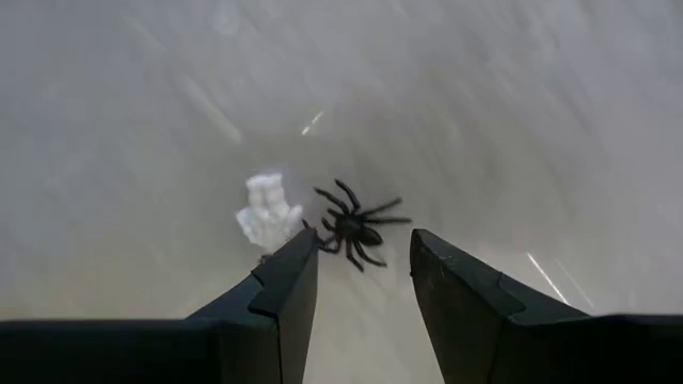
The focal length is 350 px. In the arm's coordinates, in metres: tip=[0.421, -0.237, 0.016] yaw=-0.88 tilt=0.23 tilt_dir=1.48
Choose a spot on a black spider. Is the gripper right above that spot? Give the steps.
Black spider: pixel (358, 226)
Where the gripper would land: (373, 243)
Error right in the picture ≈ -0.005 m
Error up in the picture ≈ 0.005 m
Picture right, in the arm's axes = (cos(yaw), sin(yaw)) = (cos(-0.88), sin(-0.88)) = (0.637, -0.771)
Picture up, in the arm's axes = (-sin(yaw), cos(yaw)) = (0.771, 0.637)
Move = error right × picture right + error up × picture up = -0.005 × (0.637, -0.771) + 0.005 × (0.771, 0.637) = (0.001, 0.007) m
New position = tip + move = (0.421, -0.237) + (0.001, 0.007) = (0.422, -0.230) m
Distance to move = √(0.001² + 0.007²) = 0.007 m
Lined up (within 0.02 m)? 0.007 < 0.02, so yes
